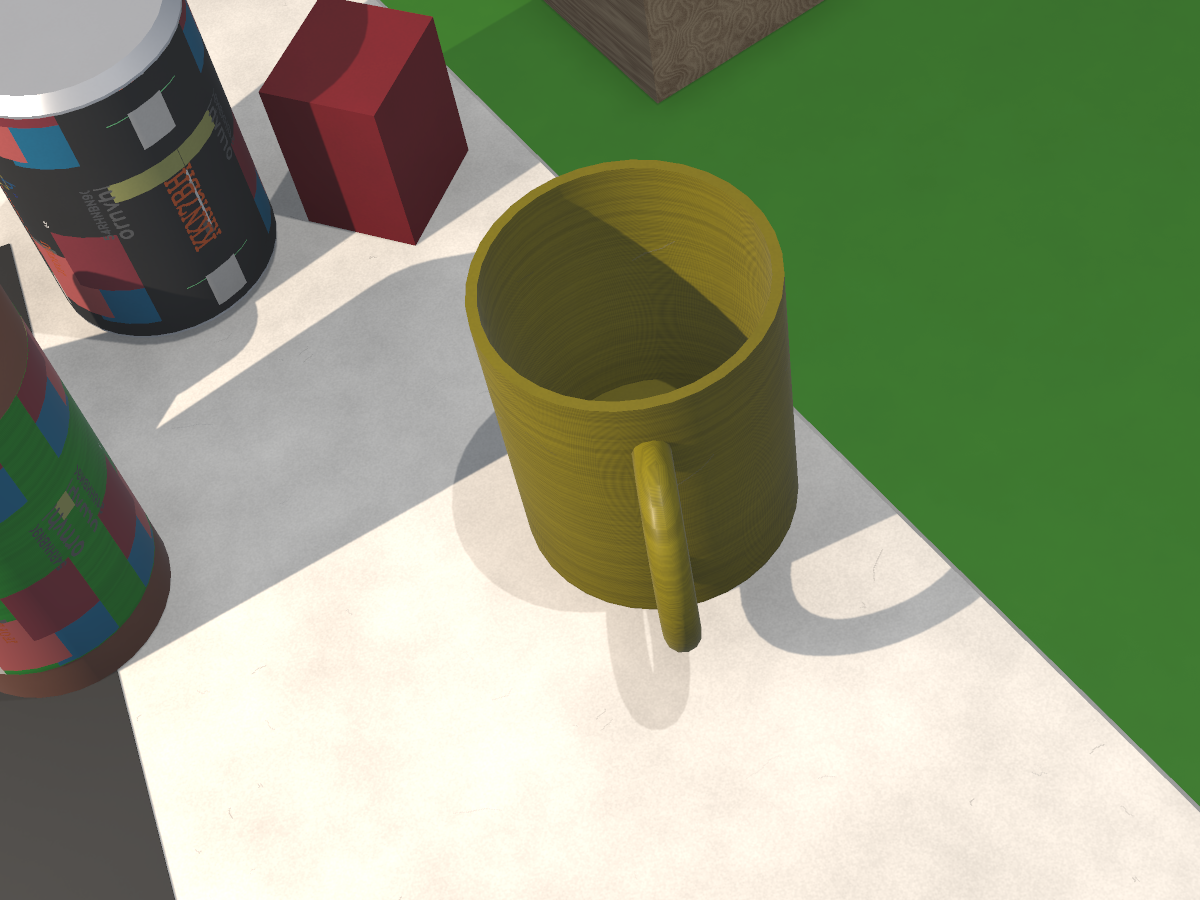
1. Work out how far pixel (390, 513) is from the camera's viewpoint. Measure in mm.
547 mm
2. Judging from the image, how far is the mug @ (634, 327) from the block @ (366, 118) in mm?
106 mm
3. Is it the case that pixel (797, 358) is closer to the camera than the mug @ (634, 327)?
no
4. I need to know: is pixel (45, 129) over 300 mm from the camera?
yes
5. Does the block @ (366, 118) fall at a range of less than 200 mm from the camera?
no
